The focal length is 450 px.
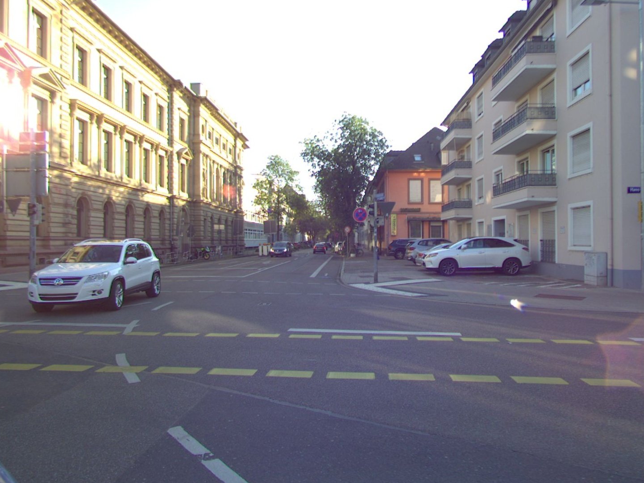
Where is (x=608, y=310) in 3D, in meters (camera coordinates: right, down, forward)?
(6.73, 1.57, 10.39)

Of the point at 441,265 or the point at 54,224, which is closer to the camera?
the point at 441,265

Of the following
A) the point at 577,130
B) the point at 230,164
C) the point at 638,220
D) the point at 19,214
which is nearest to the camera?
the point at 638,220

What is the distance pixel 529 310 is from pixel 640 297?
149 inches

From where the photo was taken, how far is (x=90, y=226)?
96.0 feet

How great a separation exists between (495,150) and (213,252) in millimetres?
28395

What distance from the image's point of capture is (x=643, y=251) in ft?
43.9

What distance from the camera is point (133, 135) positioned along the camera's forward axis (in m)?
34.7

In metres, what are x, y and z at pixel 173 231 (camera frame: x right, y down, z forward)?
(-13.98, -0.93, 42.20)

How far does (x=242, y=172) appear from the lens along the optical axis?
70.1 m

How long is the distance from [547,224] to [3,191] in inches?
991

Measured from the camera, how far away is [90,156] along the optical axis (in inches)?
1159

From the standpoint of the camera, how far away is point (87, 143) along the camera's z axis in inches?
1147

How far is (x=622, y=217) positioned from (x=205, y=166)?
42.8m

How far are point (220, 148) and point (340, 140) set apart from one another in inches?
864

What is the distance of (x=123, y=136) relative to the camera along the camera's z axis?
33.6 m

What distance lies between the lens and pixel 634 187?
13.4m

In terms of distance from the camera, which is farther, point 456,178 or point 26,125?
point 456,178

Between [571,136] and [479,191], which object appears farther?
[479,191]

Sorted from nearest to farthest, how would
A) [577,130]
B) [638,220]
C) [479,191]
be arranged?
[638,220], [577,130], [479,191]

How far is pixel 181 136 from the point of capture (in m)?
45.4

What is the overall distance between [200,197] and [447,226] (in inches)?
1011

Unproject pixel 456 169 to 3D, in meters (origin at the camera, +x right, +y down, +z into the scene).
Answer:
(9.11, -4.73, 29.86)
